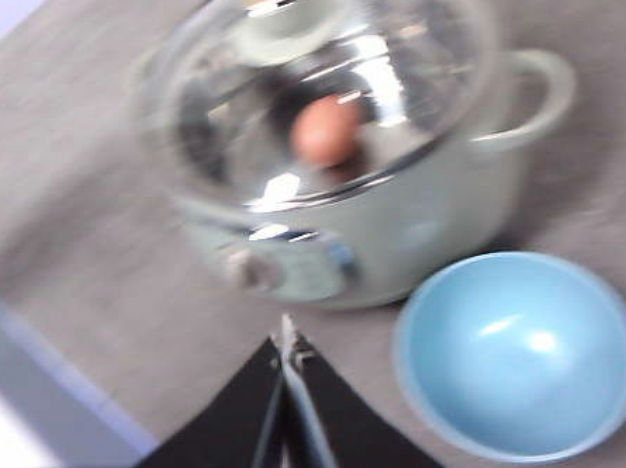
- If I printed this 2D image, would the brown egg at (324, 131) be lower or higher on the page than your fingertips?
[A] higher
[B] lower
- [A]
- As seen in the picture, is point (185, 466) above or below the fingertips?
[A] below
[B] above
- [A]
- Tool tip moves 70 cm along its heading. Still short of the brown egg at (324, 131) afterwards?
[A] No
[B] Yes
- [A]
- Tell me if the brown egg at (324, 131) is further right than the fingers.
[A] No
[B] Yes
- [B]
